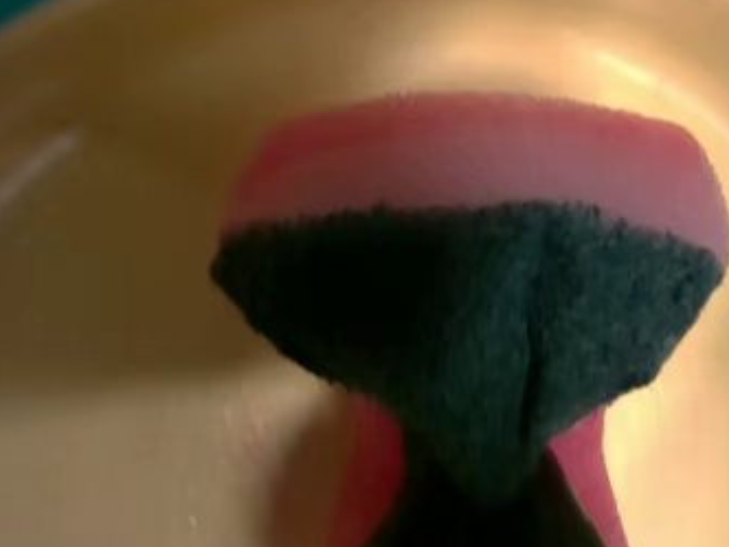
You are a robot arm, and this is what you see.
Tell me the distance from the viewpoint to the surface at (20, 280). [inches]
4.3 in

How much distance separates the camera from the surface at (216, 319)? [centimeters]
11.4 cm

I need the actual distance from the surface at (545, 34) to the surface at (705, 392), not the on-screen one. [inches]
3.0 in

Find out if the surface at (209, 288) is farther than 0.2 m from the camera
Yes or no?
no

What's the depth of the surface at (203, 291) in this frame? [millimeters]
112 mm

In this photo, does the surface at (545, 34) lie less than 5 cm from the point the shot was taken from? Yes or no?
no

